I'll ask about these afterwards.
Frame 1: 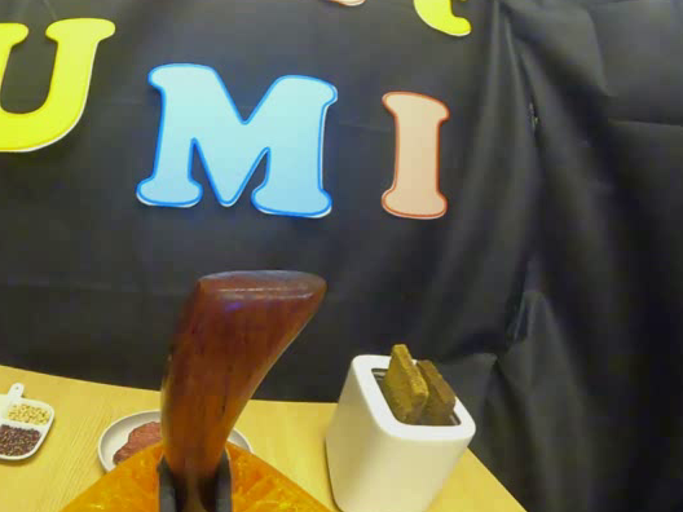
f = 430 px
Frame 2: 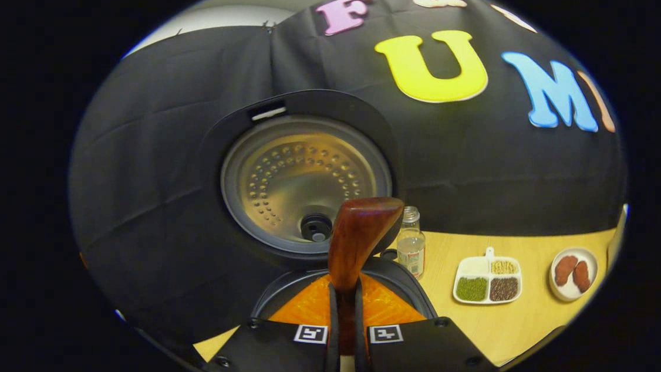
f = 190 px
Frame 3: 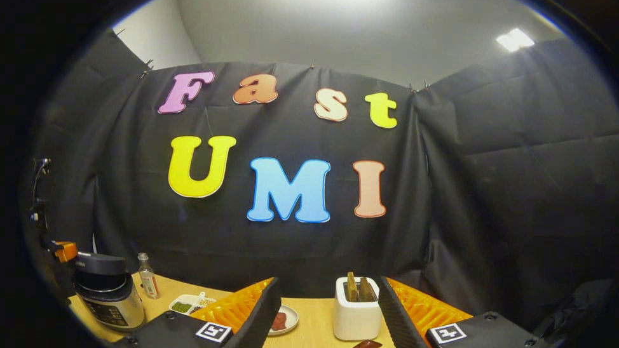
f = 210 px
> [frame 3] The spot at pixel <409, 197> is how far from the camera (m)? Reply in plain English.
The spot at pixel <409, 197> has a depth from the camera of 1.016m.
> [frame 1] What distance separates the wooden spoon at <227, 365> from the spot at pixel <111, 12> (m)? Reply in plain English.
The direct distance between the wooden spoon at <227, 365> and the spot at pixel <111, 12> works out to 0.917m.
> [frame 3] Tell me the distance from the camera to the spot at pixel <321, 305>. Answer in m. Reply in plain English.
By my estimate, the spot at pixel <321, 305> is 0.606m from the camera.
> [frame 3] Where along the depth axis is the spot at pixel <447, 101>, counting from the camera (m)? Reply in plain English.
The camera sees the spot at pixel <447, 101> at a depth of 0.966m.
